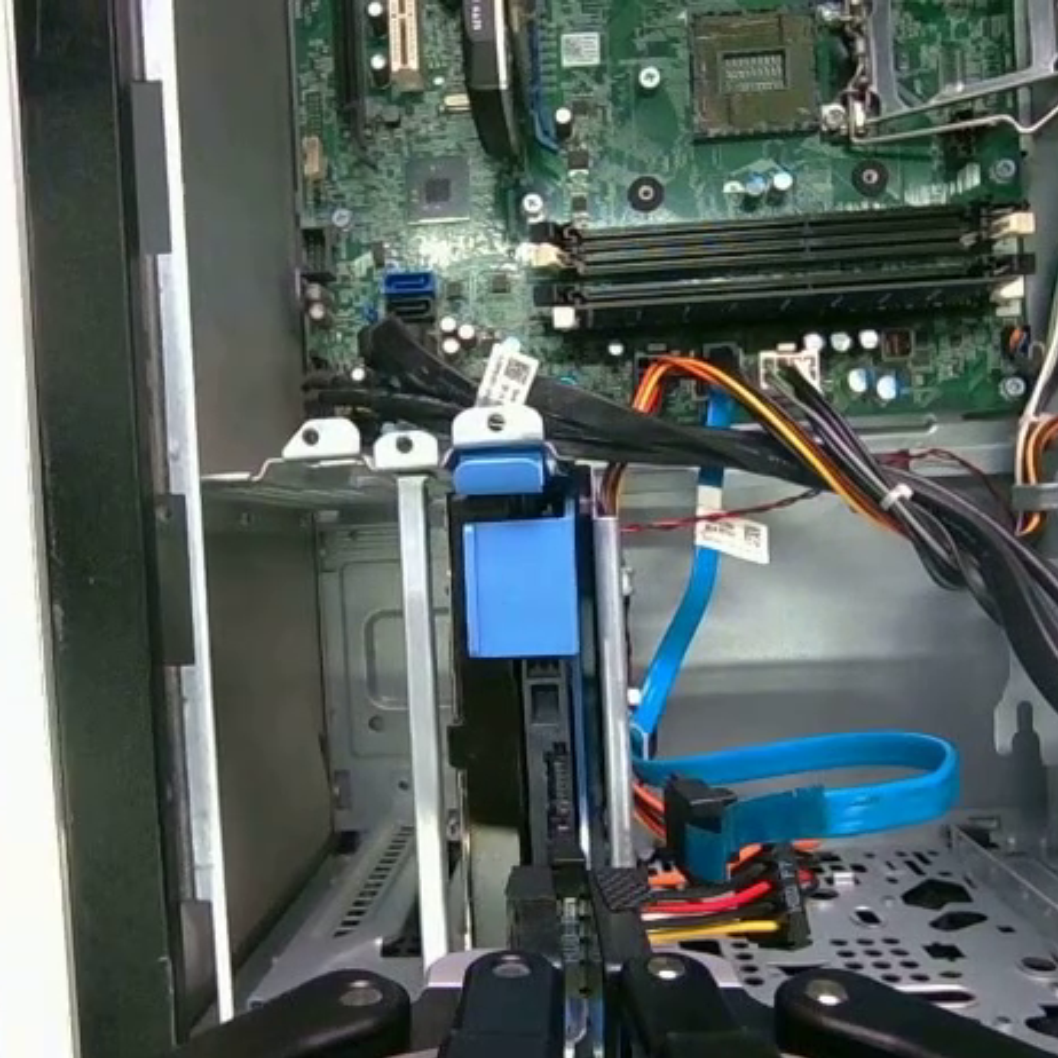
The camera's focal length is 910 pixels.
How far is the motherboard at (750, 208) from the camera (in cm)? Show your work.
Physical span: about 24.0 cm
Edges: (303, 208), (1022, 208)
Span in pixels = 1022 - 303 = 719 px
Distance from the camera = focal length * physical span / span in pixels = 910 * 24.0 / 719 = 30.4 cm
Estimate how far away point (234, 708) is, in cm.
23.8
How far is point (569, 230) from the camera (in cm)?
30.5
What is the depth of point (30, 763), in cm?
35.0
